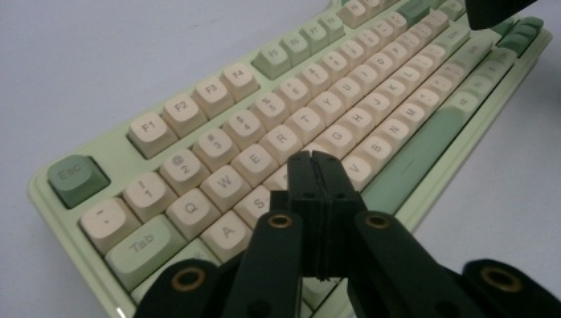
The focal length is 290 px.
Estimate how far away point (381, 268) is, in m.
0.053
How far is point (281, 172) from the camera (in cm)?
14.0
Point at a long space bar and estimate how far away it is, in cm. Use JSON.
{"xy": [387, 192], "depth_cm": 14.1}
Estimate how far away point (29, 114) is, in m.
0.185
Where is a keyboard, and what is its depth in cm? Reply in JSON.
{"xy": [380, 86], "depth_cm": 18.1}
